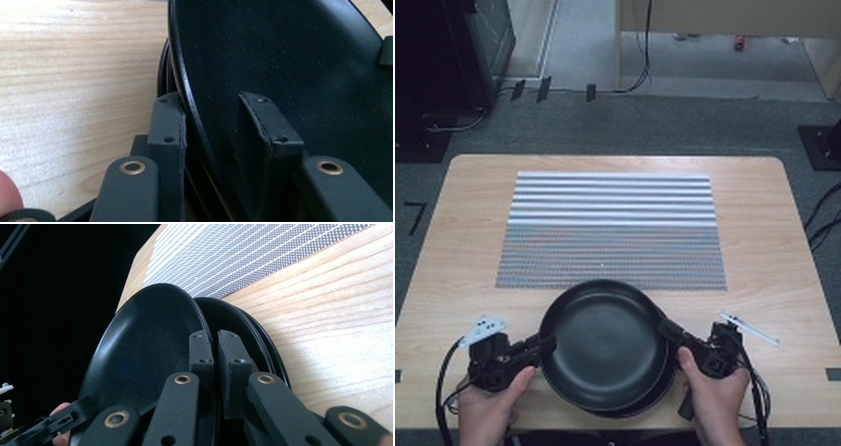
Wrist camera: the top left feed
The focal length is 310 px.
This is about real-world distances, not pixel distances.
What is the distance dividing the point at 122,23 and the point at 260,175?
0.144 m

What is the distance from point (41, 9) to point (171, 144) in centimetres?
13.4

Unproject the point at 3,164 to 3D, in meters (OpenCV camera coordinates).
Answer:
(-0.077, 0.021, 0.121)

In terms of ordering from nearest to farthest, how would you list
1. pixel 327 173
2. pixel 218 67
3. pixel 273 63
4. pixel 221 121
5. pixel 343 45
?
pixel 327 173 → pixel 221 121 → pixel 218 67 → pixel 273 63 → pixel 343 45

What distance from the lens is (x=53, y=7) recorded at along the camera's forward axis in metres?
0.169

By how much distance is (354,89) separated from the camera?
0.212 meters

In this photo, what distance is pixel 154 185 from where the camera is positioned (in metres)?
0.065

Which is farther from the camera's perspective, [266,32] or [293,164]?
[266,32]

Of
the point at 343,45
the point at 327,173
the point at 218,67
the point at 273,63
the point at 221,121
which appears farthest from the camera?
the point at 343,45

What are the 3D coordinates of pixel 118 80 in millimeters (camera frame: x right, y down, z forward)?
(-43, -17, 169)

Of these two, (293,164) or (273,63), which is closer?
(293,164)

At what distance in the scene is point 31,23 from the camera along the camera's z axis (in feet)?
0.514

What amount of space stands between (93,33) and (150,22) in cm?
4.3

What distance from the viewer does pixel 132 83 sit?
0.569 ft

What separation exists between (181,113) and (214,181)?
0.021 metres

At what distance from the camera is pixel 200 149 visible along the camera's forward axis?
0.091 metres

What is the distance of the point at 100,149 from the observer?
146mm

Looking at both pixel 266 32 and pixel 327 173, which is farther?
pixel 266 32

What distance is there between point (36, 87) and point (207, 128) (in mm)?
92

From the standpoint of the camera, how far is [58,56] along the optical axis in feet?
0.512

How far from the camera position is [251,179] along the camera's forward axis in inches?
3.47

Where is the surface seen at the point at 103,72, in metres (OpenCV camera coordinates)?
(-0.050, -0.021, 0.167)

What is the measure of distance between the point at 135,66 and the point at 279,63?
0.085 meters
